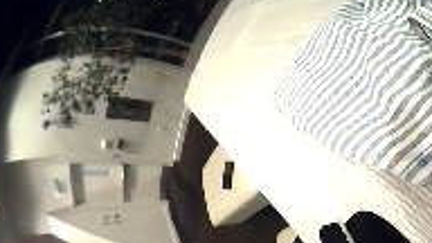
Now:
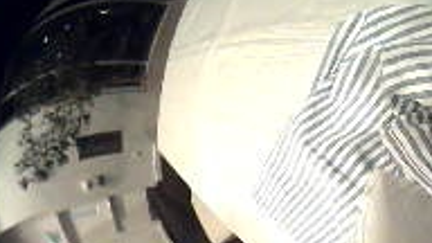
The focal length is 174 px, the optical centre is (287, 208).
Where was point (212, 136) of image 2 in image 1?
[243, 64]
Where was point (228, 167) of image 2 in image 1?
[250, 86]
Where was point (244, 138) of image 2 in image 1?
[275, 54]
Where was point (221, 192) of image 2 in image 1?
[235, 115]
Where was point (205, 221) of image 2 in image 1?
[211, 194]
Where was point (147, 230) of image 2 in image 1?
[152, 207]
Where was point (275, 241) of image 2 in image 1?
[283, 155]
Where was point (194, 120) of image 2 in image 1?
[229, 58]
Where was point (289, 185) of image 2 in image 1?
[315, 65]
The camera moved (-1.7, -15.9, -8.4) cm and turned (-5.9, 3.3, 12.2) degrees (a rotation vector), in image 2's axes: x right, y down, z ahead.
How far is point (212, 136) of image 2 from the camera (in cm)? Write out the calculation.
Match in image 1: (243, 64)
Lens distortion: too large to triangulate
Estimated depth: about 34.8 cm
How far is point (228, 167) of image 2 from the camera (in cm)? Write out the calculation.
Match in image 1: (250, 86)
Lens distortion: too large to triangulate
Estimated depth: about 34.1 cm
